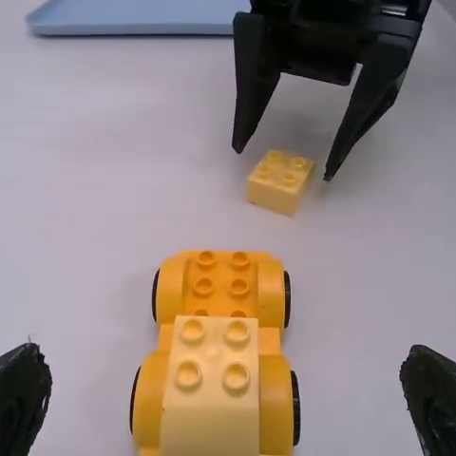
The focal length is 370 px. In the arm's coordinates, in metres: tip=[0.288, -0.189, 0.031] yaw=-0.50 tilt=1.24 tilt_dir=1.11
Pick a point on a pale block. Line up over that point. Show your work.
Pale block: pixel (212, 408)
Spot straight below the gripper: (232, 413)
Offset right in the image ≈ -0.007 m
Offset up in the image ≈ 0.002 m
Image right, in the arm's axes = (cos(yaw), sin(yaw)) = (cos(-0.50), sin(-0.50)) = (0.878, -0.479)
Image up, in the arm's axes = (-sin(yaw), cos(yaw)) = (0.479, 0.878)
Move = offset right · image right + offset up · image up = -0.007 · (0.878, -0.479) + 0.002 · (0.479, 0.878) = (-0.005, 0.005) m
Goal = tip + move = (0.288, -0.189) + (-0.005, 0.005) = (0.283, -0.184) m
Distance to move = √((-0.005)² + 0.005²) = 0.007 m
Lined up already (within 0.02 m)? 0.007 < 0.02, so yes
